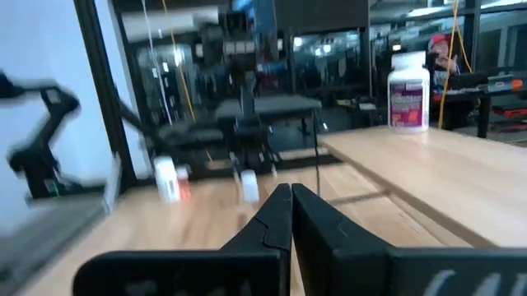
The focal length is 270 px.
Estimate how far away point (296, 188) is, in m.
0.099
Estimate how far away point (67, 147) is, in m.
2.462
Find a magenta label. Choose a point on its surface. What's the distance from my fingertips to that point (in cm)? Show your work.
Where the fingertips would meet: at (293, 192), depth: about 10.9 cm
Magenta label: at (405, 91), depth: about 43.4 cm
Forward = object depth - fingertip depth = 43.4 - 10.9 = 32.5 cm
Right of the fingertips: about 21.6 cm
Down from the fingertips: about -11.0 cm
Distance = sqrt(forward^2 + right^2 + down^2) = sqrt(32.5^2 + 21.6^2 + (-11.0)^2) = 40.5 cm
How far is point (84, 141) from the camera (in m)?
2.599
